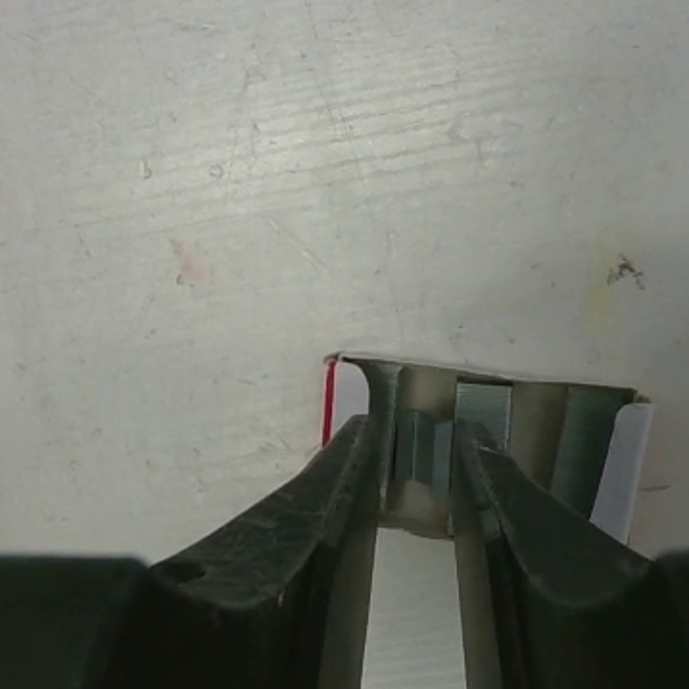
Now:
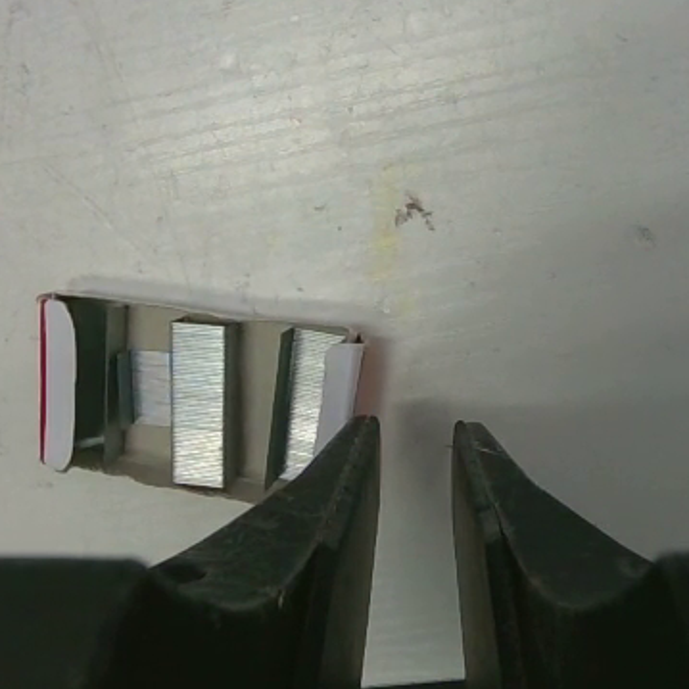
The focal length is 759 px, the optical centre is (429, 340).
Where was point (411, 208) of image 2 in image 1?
[623, 268]
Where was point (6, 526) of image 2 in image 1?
hidden
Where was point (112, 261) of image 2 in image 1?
[327, 310]
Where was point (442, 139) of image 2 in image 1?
[656, 206]
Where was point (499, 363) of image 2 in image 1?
out of view
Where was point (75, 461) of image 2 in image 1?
hidden
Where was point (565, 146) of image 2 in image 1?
out of view
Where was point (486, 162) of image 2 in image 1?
out of view
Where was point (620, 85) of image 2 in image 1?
out of view
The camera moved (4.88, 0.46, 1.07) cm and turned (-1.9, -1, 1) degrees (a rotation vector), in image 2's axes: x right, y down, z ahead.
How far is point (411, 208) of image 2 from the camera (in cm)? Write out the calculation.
Same point in image 1: (623, 268)
Lens distortion: small
Corrected for the turn = (623, 268) rotated by (1.9, 1, -1) degrees = (636, 239)
Parallax in x = 636 - 411 = 225 px
Pixels from centre = 636 - 429 = 207 px
Depth = (focal length × move right - pixels from centre × move ahead) / parallax = (759 × 4.88 - 207 × 1.07) / 225 = (3703.92 - 221.49) / 225 = 3482.43 / 225 = 15.5 cm
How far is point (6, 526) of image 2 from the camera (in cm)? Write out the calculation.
Same point in image 1: hidden, so can't triangulate
Estimated depth ≈ 18.1 cm
